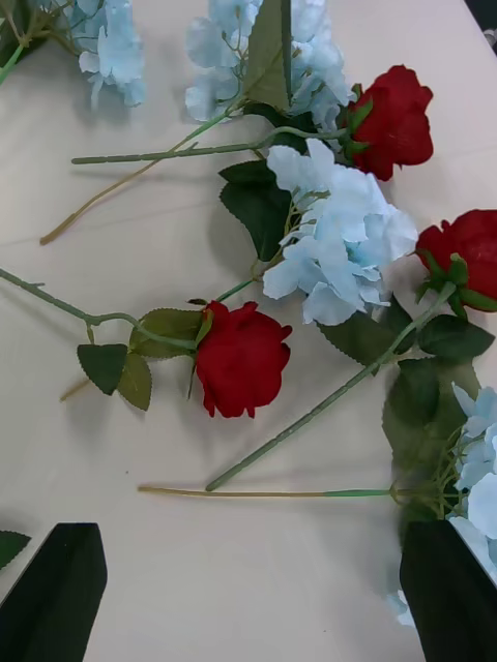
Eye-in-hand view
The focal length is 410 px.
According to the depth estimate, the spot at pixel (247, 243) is 14 inches from the camera.
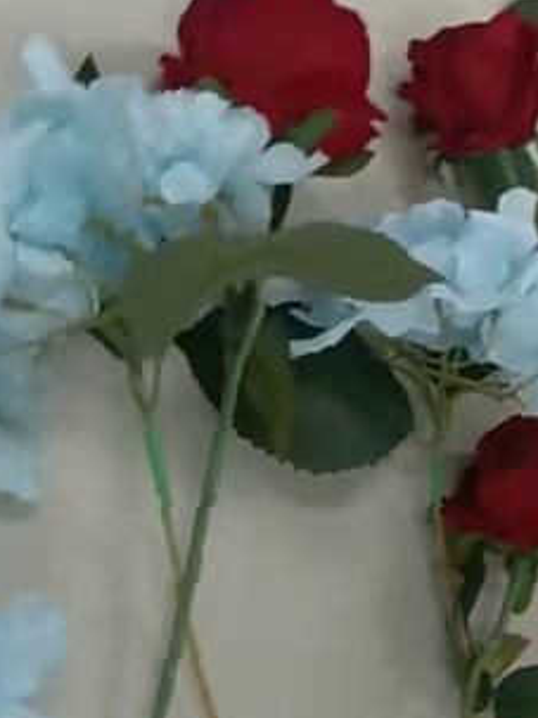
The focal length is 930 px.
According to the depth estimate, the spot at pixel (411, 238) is 15 inches from the camera.
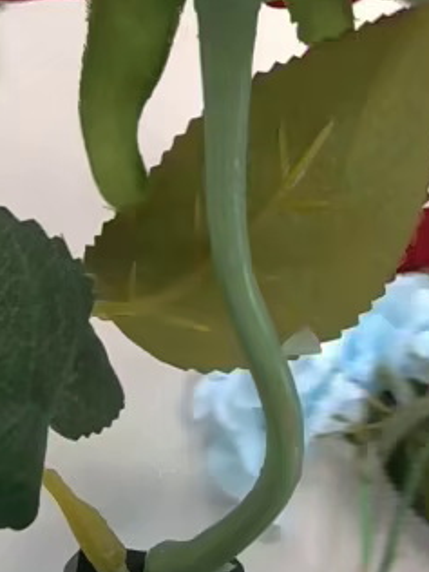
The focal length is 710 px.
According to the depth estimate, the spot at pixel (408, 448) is 17 inches from the camera.
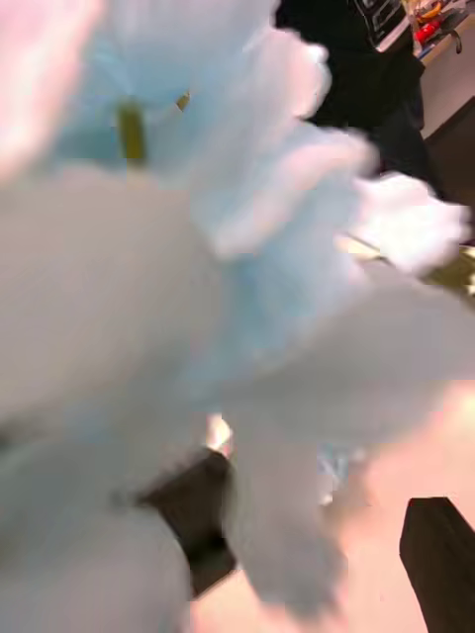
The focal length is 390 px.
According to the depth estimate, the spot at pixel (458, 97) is 98 inches from the camera.
